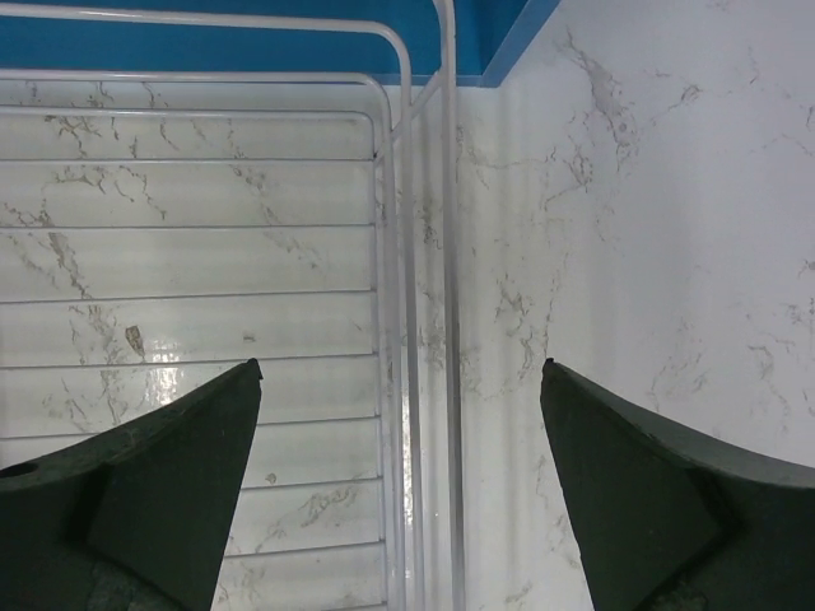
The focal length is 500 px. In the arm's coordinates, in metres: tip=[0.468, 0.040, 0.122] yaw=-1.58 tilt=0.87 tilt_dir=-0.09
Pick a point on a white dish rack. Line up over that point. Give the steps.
White dish rack: at (196, 225)
Spot straight below the gripper: (379, 348)
Error right in the image ≈ -0.090 m
Error up in the image ≈ 0.060 m
Image right, in the arm's axes = (cos(yaw), sin(yaw)) = (cos(-1.58), sin(-1.58)) = (-0.009, -1.000)
Image up, in the arm's axes = (-sin(yaw), cos(yaw)) = (1.000, -0.009)
Move = error right · image right + error up · image up = -0.090 · (-0.009, -1.000) + 0.060 · (1.000, -0.009) = (0.061, 0.089) m
Target = tip + move = (0.468, 0.040) + (0.061, 0.089) = (0.529, 0.129) m
Distance to move = √(0.061² + 0.089²) = 0.108 m
Already lined up (within 0.02 m)? 0.108 ≥ 0.02, so no
